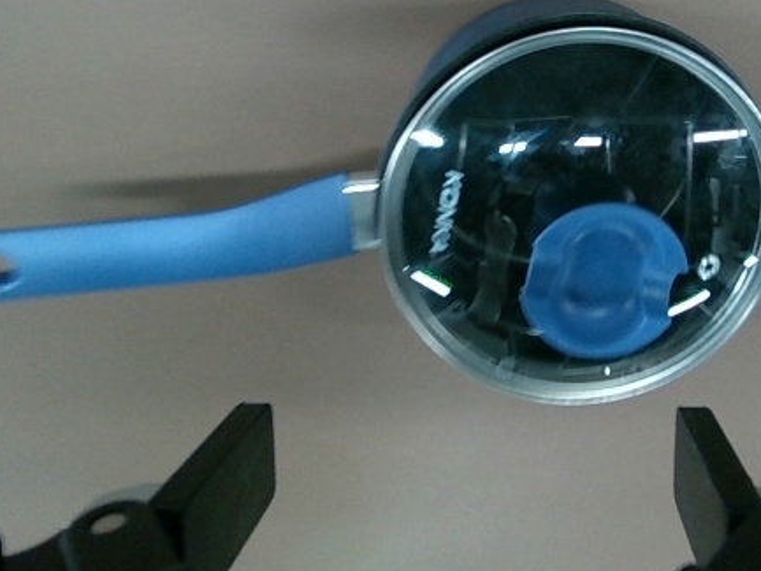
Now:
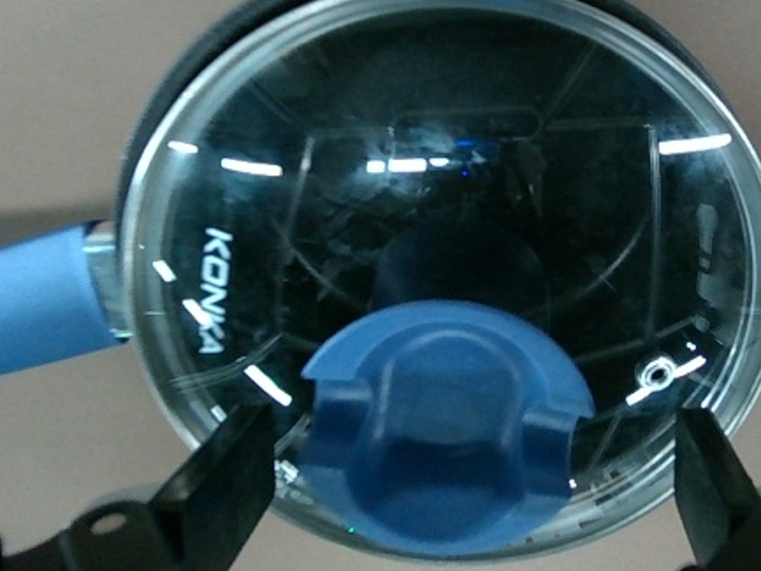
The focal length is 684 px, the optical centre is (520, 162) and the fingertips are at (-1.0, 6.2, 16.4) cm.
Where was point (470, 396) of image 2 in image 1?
[612, 265]
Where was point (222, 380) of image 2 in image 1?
[441, 269]
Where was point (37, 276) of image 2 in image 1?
[317, 205]
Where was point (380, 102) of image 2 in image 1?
[528, 101]
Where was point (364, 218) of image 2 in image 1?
[522, 175]
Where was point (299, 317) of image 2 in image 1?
[495, 229]
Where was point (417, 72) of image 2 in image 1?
[554, 82]
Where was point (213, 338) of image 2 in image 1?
[441, 241]
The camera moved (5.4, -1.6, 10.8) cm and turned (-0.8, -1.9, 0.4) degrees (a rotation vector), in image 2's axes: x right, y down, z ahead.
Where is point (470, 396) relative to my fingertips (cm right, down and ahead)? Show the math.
Same point in image 1: (612, 265)
Lens distortion: small
Without the rotation = (612, 265) rotated by (0.8, 1.9, -0.4) degrees = (636, 255)
Disparity in x = 636 - 470 = 166 px
Pixels from centre = 636 - 520 = 116 px
Depth = (focal length × move right - pixels from centre × move ahead) / disparity = (684 × 5.4 - 116 × 10.8) / 166 = (3693.6 - 1252.8) / 166 = 2440.8 / 166 = 14.7 cm
Right of the camera = (x - centre x) × depth / focal length = (470 - 520) × 14.7 / 684 = -1.1 cm
Down from the camera = (y - centre y) × depth / focal length = (396 - 162) × 14.7 / 684 = 5.0 cm
Offset = (right, down, depth) - fingertips = (-1.1, 5.0, 14.7) - (-1.0, 6.2, 16.4) = (-0.1, -1.2, -1.7) cm
Between the fingers? maybe
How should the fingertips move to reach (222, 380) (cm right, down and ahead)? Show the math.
Same point in image 1: (441, 269)
Lens distortion: small
Without the rotation = (441, 269) rotated by (0.8, 1.9, -0.4) degrees = (465, 259)
Disparity in x = 465 - 222 = 243 px
Pixels from centre = 465 - 520 = -55 px
Depth = (focal length × move right - pixels from centre × move ahead) / disparity = (684 × 5.4 - (-55) × 10.8) / 243 = (3693.6 - (-594)) / 243 = 4287.6 / 243 = 17.6 cm
Right of the camera = (x - centre x) × depth / focal length = (222 - 520) × 17.6 / 684 = -7.7 cm
Down from the camera = (y - centre y) × depth / focal length = (380 - 162) × 17.6 / 684 = 5.6 cm
Offset = (right, down, depth) - fingertips = (-7.7, 5.6, 17.6) - (-1.0, 6.2, 16.4) = (-6.7, -0.6, 1.2) cm
Between the fingers? no
